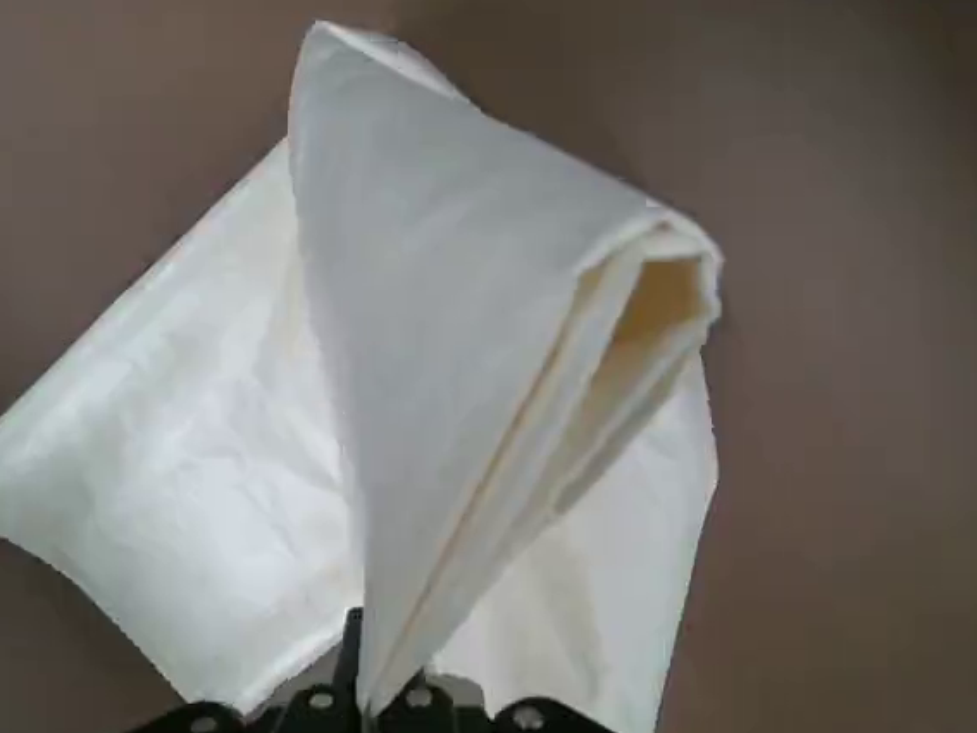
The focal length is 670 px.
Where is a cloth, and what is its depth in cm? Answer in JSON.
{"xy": [412, 361], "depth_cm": 13.0}
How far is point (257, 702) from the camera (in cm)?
43.3
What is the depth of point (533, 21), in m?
0.353
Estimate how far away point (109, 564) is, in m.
0.422
